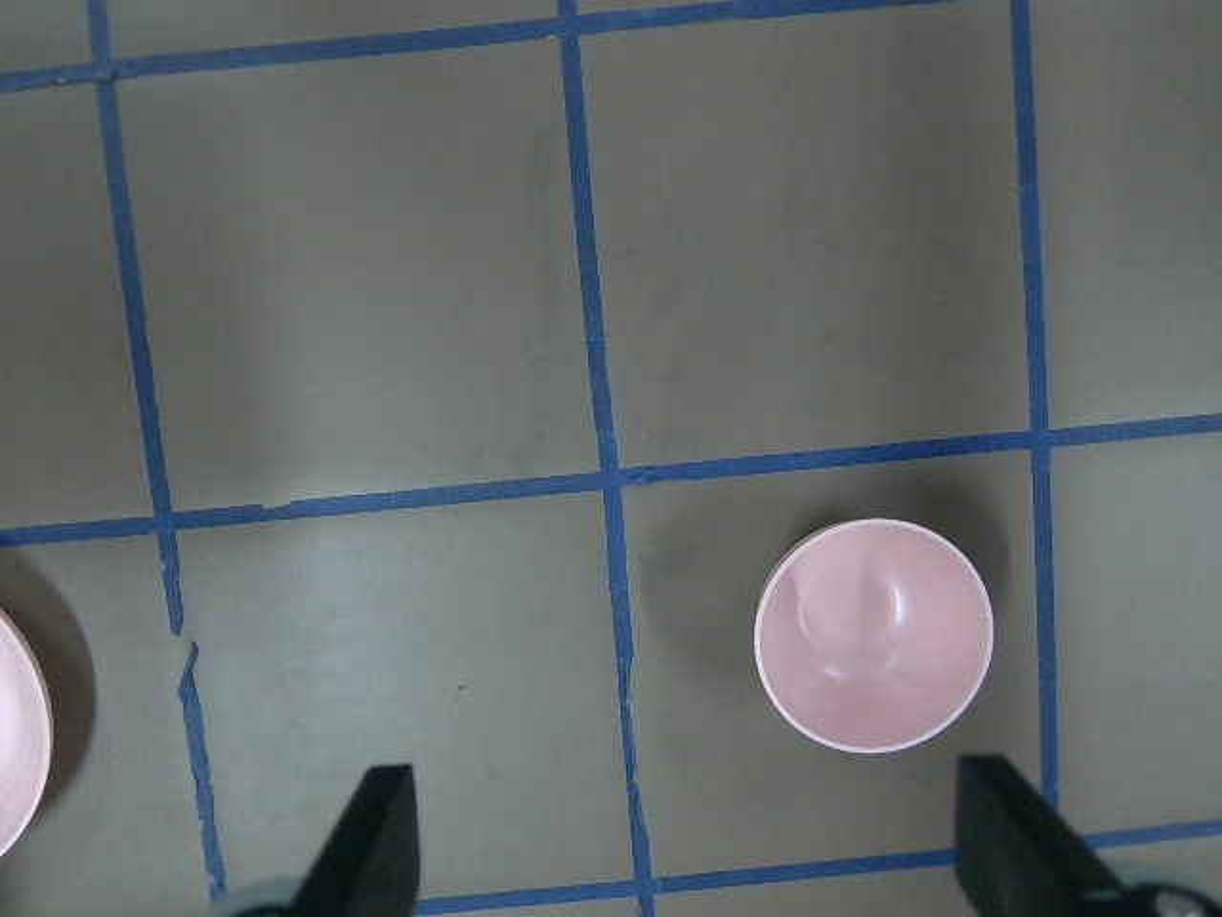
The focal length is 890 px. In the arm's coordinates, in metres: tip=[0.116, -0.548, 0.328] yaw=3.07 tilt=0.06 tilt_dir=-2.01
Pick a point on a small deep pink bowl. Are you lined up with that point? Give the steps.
Small deep pink bowl: pixel (875, 612)
Where the gripper would land: (629, 540)
Offset right in the picture ≈ 0.135 m
Offset up in the picture ≈ -0.042 m
Picture right, in the arm's axes = (cos(yaw), sin(yaw)) = (cos(3.07), sin(3.07)) = (-0.997, 0.072)
Picture up, in the arm's axes = (-sin(yaw), cos(yaw)) = (-0.072, -0.997)
Move = offset right × picture right + offset up × picture up = 0.135 × (-0.997, 0.072) + (-0.042) × (-0.072, -0.997) = (-0.132, 0.052) m
New position = tip + move = (0.116, -0.548) + (-0.132, 0.052) = (-0.016, -0.496) m
Length of the move = √((-0.132)² + 0.052²) = 0.142 m
Lined up (within 0.02 m)? 0.142 ≥ 0.02, so no
